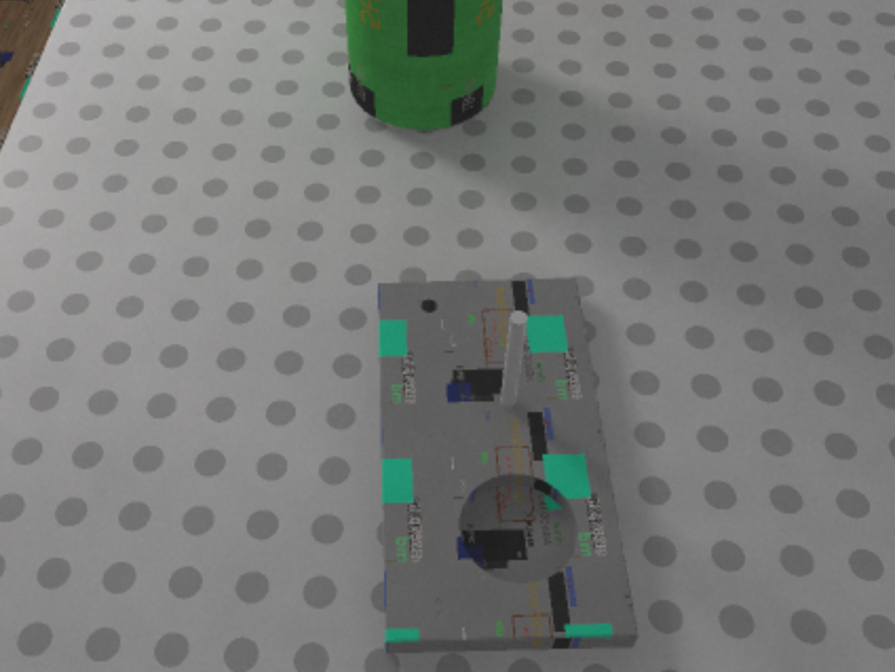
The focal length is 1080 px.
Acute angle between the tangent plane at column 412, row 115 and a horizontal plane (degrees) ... 90
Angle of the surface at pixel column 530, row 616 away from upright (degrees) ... 90
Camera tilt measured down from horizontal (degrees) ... 54
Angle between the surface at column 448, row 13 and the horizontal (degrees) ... 90
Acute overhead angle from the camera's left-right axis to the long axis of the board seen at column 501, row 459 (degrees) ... 87
